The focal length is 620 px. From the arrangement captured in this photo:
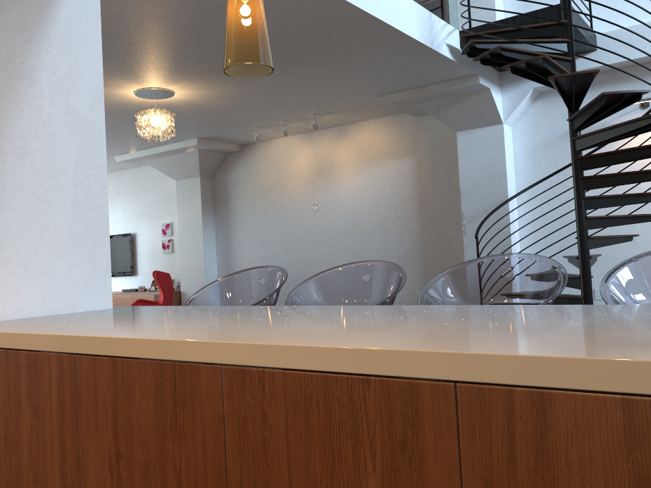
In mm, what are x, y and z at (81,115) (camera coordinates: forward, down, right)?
(2797, -578, -1101)

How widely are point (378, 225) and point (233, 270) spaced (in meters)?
2.90

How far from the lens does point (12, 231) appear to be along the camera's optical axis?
2510 mm

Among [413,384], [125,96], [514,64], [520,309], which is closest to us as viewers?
[413,384]

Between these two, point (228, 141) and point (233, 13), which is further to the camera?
point (228, 141)

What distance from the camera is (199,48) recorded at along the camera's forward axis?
18.3 feet

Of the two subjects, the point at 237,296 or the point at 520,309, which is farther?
the point at 237,296

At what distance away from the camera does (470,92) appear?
7.33 m

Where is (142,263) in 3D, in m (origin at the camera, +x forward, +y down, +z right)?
(11.82, 0.37, -3.47)

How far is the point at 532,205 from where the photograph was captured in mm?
7621

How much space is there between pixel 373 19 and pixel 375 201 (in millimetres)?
3958

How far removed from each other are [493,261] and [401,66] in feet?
14.6

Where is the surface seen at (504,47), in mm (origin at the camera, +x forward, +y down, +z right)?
(5393, -1700, 1550)

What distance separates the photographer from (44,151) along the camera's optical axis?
8.66ft

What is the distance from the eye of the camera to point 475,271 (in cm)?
248

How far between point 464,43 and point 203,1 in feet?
9.51

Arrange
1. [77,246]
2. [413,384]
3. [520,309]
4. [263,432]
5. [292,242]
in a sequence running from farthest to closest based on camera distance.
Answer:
[292,242] → [77,246] → [520,309] → [263,432] → [413,384]

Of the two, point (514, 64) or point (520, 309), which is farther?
point (514, 64)

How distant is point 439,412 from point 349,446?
212 mm

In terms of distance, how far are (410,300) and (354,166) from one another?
2.10 meters

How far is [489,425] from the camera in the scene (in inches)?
41.5

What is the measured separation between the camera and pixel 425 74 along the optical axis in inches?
269

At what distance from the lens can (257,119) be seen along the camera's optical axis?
8485mm
